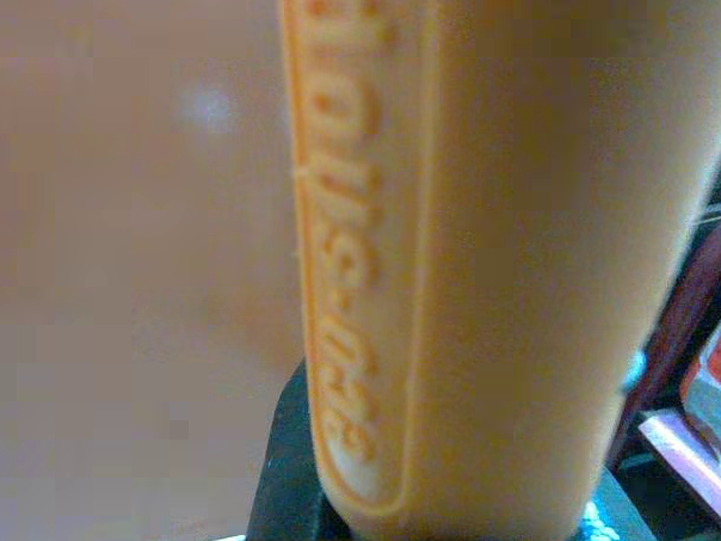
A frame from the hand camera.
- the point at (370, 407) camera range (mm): 62
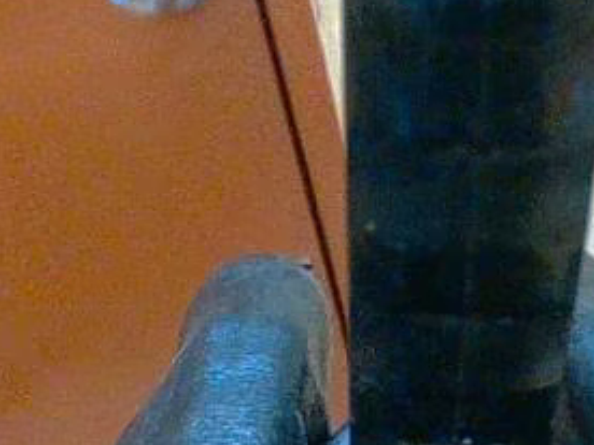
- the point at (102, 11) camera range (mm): 595
